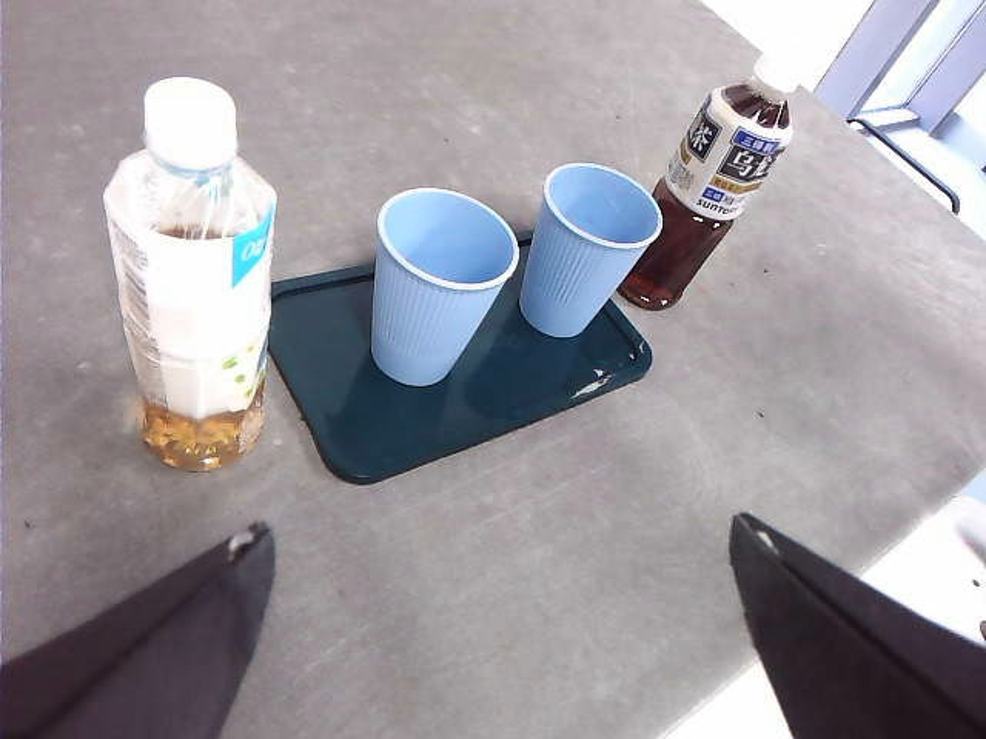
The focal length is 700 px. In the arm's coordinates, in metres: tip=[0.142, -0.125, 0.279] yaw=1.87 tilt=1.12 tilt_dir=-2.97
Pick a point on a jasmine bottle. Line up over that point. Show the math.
Jasmine bottle: at (193, 277)
Where the gripper would land: below the image
Gap right in the image ≈ -0.101 m
Gap up in the image ≈ 0.153 m
Image right, in the arm's axes = (cos(yaw), sin(yaw)) = (cos(1.87), sin(1.87)) = (-0.295, 0.956)
Image up, in the arm's axes = (-sin(yaw), cos(yaw)) = (-0.956, -0.295)
Move = gap right · image right + gap up · image up = -0.101 · (-0.295, 0.956) + 0.153 · (-0.956, -0.295) = (-0.116, -0.142) m
Goal = tip + move = (0.142, -0.125) + (-0.116, -0.142) = (0.026, -0.267) m
Length of the move = √((-0.116)² + (-0.142)²) = 0.183 m
Lined up before the move (within 0.02 m)? 0.183 ≥ 0.02, so no
